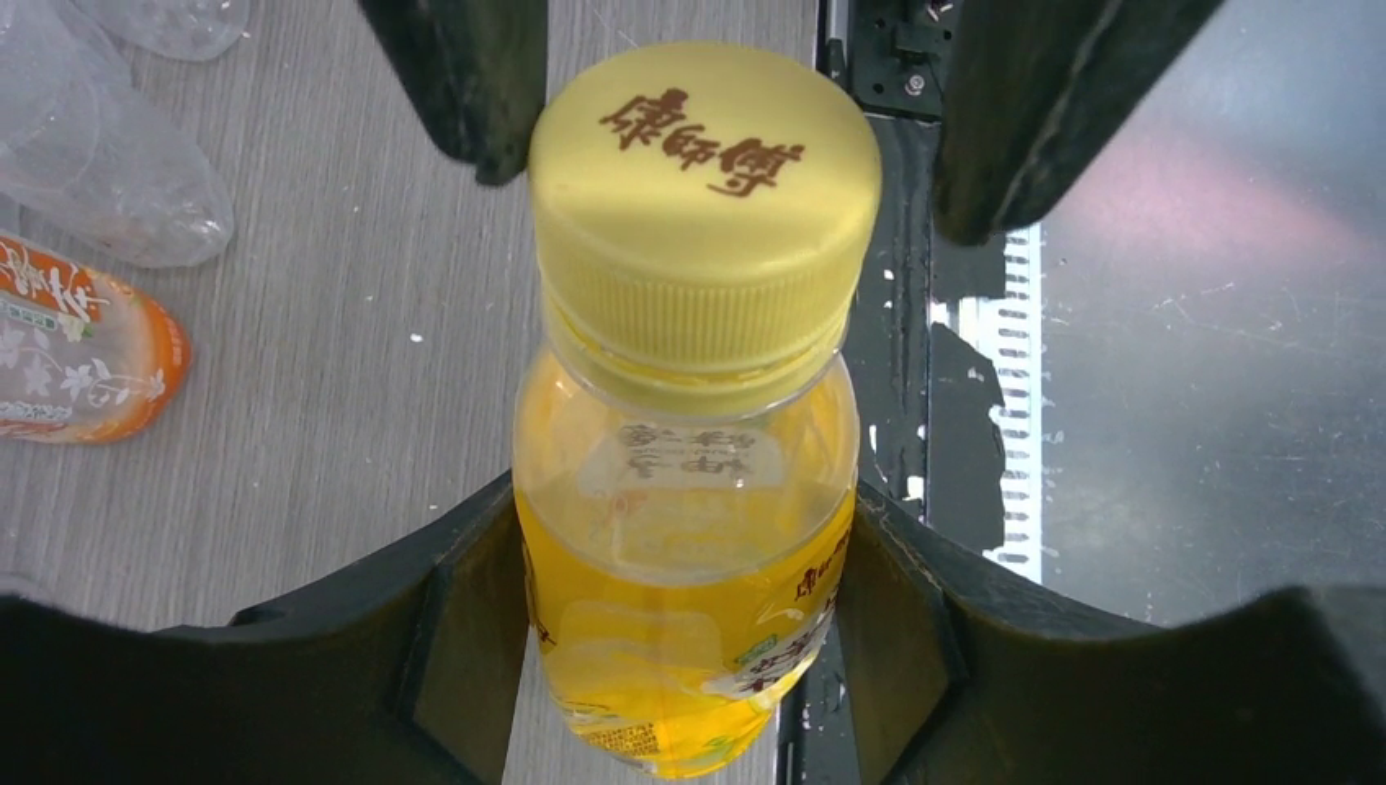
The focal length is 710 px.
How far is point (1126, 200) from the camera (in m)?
0.410
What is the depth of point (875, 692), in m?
0.106
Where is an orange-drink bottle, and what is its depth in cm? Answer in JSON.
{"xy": [74, 360], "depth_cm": 25.2}
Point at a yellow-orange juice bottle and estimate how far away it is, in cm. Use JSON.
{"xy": [687, 605], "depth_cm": 10.2}
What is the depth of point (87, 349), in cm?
25.8
